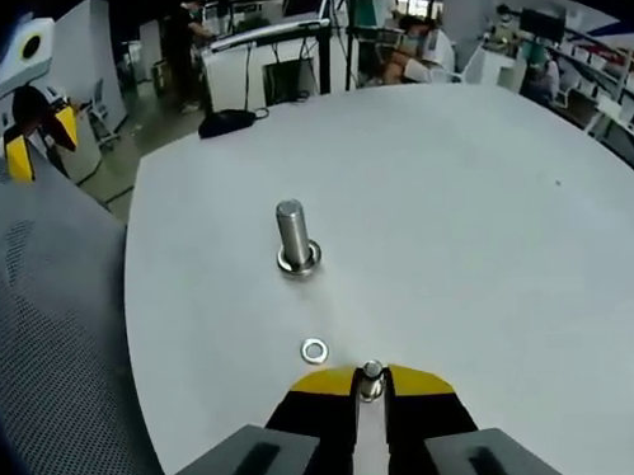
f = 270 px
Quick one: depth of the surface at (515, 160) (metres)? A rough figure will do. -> 0.34 metres
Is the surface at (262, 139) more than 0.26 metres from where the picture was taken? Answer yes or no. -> Yes
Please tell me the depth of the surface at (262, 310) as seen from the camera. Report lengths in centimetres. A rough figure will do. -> 20 centimetres
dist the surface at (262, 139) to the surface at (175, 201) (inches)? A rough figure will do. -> 7 inches
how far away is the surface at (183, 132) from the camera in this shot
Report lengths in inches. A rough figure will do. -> 105 inches
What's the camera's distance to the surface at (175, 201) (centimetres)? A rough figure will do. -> 32 centimetres
